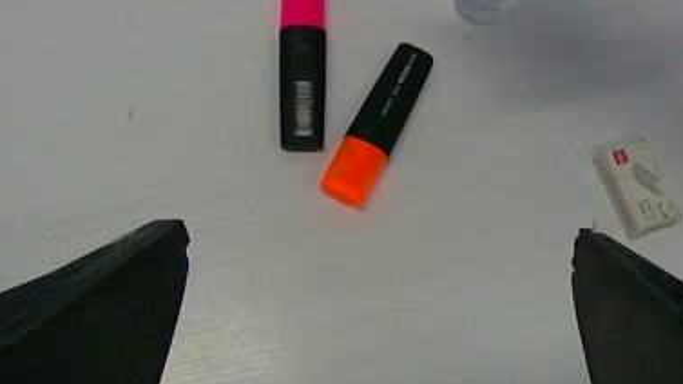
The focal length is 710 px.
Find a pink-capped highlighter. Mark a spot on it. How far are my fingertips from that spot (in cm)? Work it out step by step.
Where the fingertips would meet: at (375, 242), depth ≈ 14.9 cm
Pink-capped highlighter: at (305, 2), depth ≈ 41.5 cm
Forward = object depth − fingertip depth = 41.5 − 14.9 = 26.6 cm
Right of the fingertips ≈ -5.2 cm
Down from the fingertips ≈ -11.0 cm
Total distance = √(forward² + right² + down²) = √(26.6² + (-5.2)² + (-11.0)²) = 29.3 cm
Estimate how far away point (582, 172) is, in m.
0.43
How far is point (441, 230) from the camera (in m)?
0.40
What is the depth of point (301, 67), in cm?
40.2
